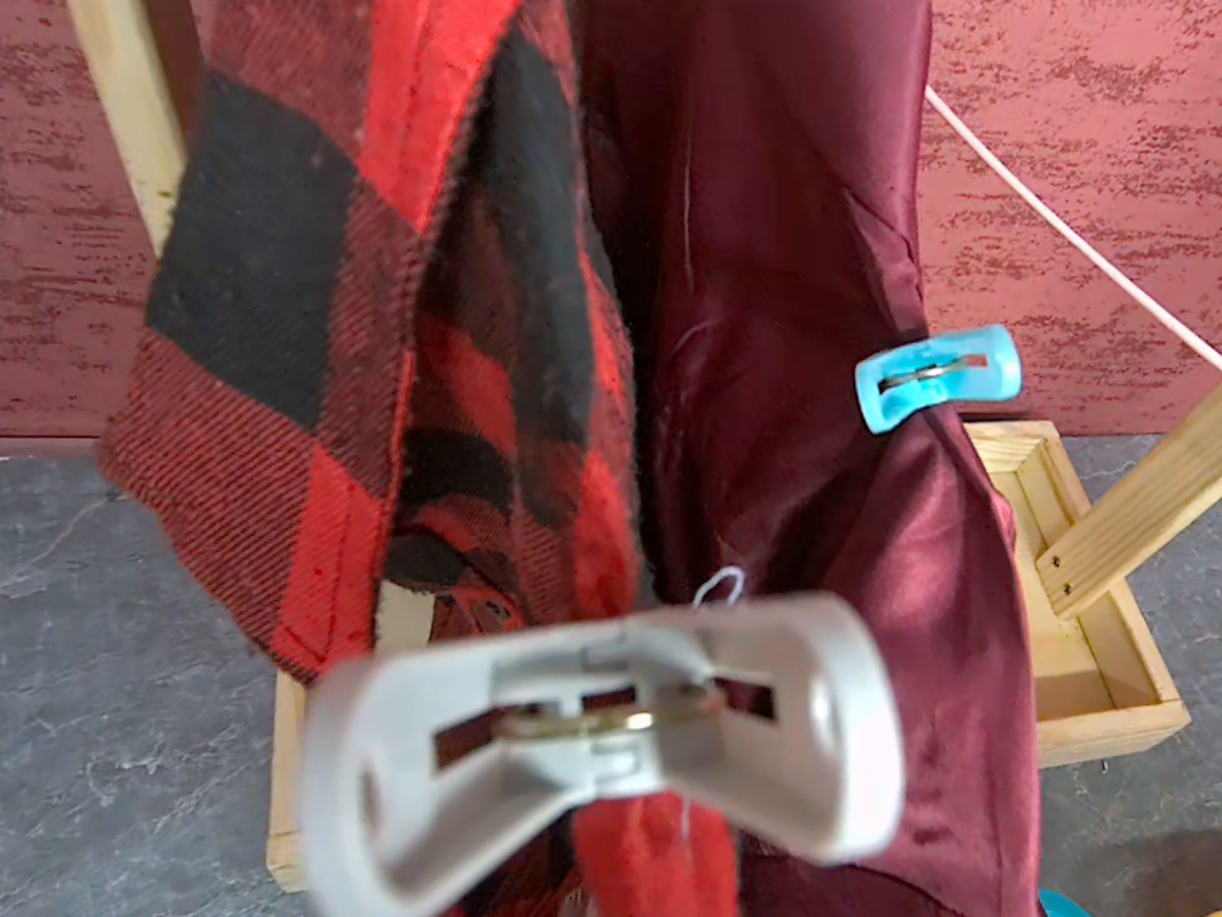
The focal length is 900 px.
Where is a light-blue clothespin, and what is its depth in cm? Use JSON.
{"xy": [921, 374], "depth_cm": 17.6}
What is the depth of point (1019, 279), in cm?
62.4
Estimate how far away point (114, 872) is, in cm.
47.8
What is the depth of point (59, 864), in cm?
47.5
